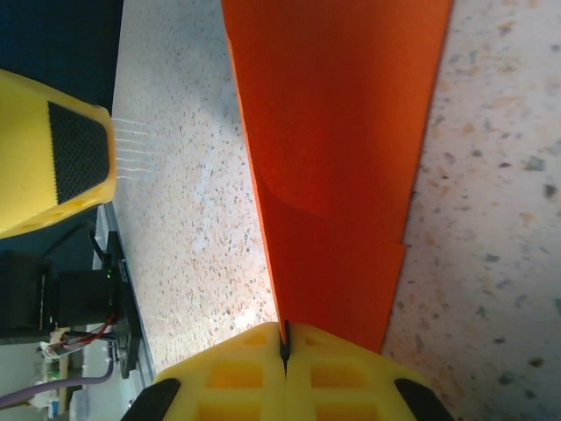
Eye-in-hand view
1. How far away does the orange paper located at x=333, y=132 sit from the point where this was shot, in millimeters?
I'd estimate 107 mm.
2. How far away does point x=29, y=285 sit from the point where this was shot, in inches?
That's 13 in.
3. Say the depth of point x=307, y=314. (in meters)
0.10 m or so.
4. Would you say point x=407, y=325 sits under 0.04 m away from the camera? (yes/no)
No.
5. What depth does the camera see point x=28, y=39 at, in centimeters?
I'd say 50 cm.
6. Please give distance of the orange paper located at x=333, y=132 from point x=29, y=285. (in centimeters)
About 37 cm, straight-line.
